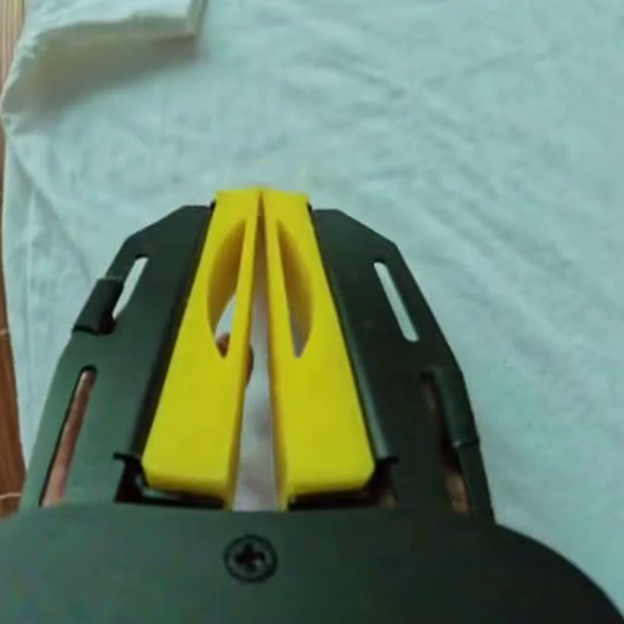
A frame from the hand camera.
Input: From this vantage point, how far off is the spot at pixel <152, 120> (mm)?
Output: 208 mm
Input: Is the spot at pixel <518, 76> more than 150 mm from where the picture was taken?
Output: yep
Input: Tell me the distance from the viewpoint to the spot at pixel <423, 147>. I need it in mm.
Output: 210 mm
